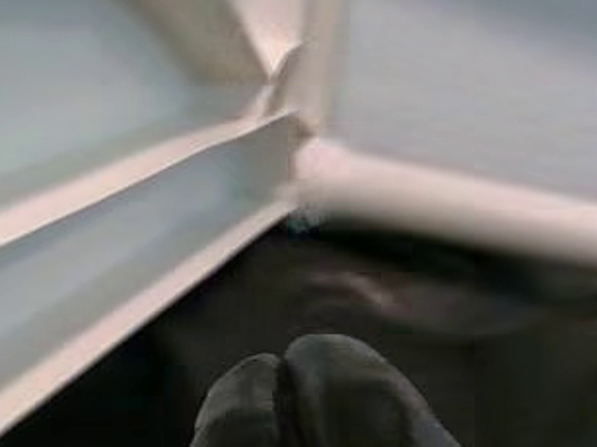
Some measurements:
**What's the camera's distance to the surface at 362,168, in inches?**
17.2 in

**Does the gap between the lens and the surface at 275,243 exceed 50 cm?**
no

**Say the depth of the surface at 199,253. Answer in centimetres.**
32.9 cm

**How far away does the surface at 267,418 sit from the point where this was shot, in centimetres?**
7.6 cm

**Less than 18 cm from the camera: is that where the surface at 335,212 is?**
no

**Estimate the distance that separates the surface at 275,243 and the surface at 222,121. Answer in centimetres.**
7.9 cm

